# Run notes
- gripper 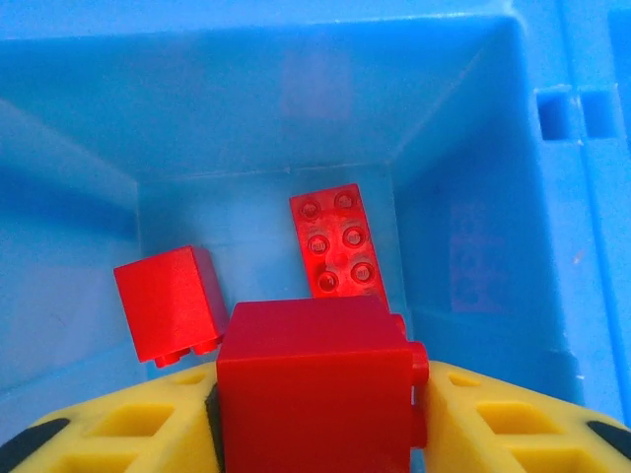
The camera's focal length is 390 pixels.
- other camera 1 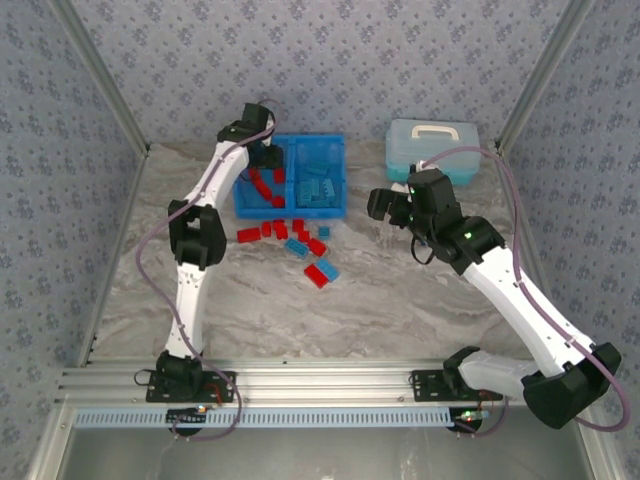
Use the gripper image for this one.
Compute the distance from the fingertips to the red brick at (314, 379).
About 21 mm

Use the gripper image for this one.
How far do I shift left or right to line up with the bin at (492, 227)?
Right 45 mm

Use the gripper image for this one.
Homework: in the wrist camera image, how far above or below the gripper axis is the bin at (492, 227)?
Up 29 mm

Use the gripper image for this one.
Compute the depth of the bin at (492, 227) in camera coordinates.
About 105 mm

